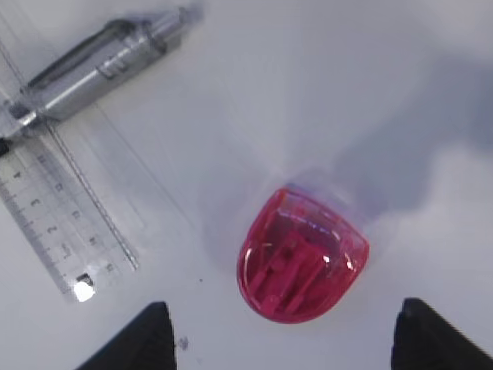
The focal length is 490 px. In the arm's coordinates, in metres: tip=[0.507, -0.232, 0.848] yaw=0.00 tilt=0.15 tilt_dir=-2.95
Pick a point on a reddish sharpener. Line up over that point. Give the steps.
Reddish sharpener: pixel (304, 256)
Going straight down, the gripper lands at: (295, 239)
Error right in the picture ≈ 0.003 m
Error up in the picture ≈ -0.006 m
Picture right, in the arm's axes = (cos(yaw), sin(yaw)) = (cos(0.00), sin(0.00)) = (1.000, 0.000)
Picture up, in the arm's axes = (-sin(yaw), cos(yaw)) = (0.000, 1.000)
Move = error right × picture right + error up × picture up = 0.003 × (1.000, 0.000) + (-0.006) × (0.000, 1.000) = (0.003, -0.006) m
Target = tip + move = (0.507, -0.232) + (0.003, -0.006) = (0.510, -0.238) m
Distance to move = √(0.003² + (-0.006)²) = 0.007 m
Lined up to begin with (within 0.02 m)? 0.007 < 0.02, so yes
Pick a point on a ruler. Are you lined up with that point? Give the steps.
Ruler: pixel (39, 181)
Going straight down, the gripper lands at: (295, 239)
Error right in the picture ≈ -0.086 m
Error up in the picture ≈ 0.012 m
Picture right, in the arm's axes = (cos(yaw), sin(yaw)) = (cos(0.00), sin(0.00)) = (1.000, 0.000)
Picture up, in the arm's axes = (-sin(yaw), cos(yaw)) = (0.000, 1.000)
Move = error right × picture right + error up × picture up = -0.086 × (1.000, 0.000) + 0.012 × (0.000, 1.000) = (-0.086, 0.012) m
Target = tip + move = (0.507, -0.232) + (-0.086, 0.012) = (0.421, -0.220) m
Distance to move = √((-0.086)² + 0.012²) = 0.087 m
Lined up (within 0.02 m)? 0.087 ≥ 0.02, so no
